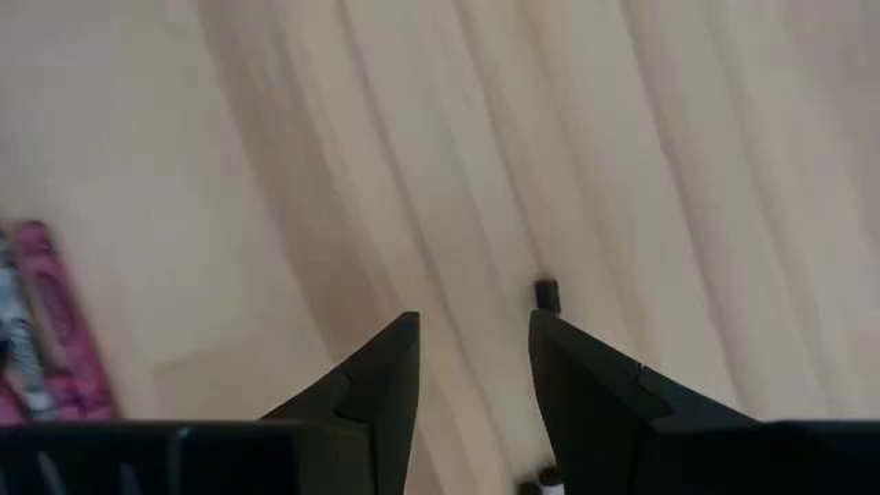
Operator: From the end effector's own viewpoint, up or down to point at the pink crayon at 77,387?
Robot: down
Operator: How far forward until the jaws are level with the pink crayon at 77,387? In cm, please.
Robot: 4.1 cm
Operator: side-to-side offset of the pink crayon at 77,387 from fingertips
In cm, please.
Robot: 14.5 cm left
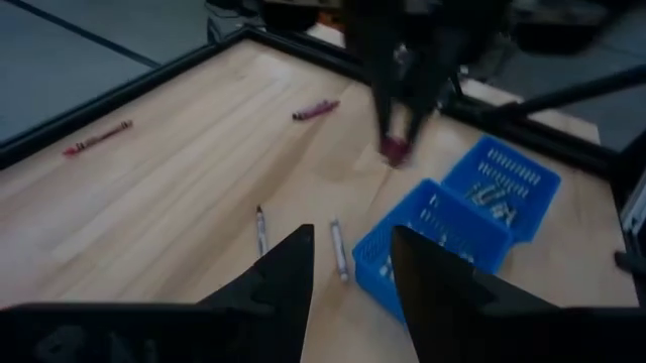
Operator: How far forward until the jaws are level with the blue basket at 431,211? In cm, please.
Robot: 27.2 cm
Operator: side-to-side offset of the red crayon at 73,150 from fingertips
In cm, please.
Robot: 32.5 cm left
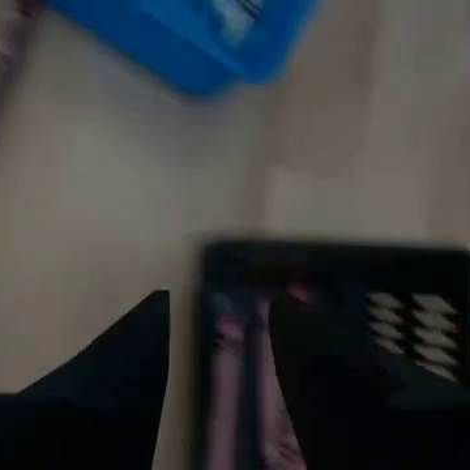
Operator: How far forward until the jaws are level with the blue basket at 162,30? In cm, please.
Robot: 6.6 cm
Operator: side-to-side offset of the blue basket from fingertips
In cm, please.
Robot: 1.8 cm left
